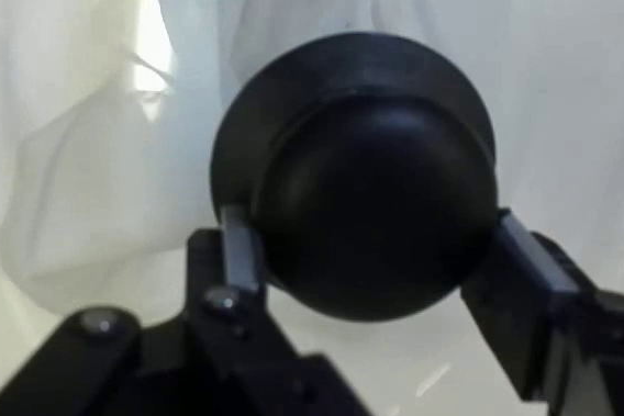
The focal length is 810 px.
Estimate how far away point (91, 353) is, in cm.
11.1
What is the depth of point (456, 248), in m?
0.153
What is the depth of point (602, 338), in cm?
11.8
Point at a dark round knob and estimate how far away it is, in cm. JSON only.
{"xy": [352, 146], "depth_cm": 14.7}
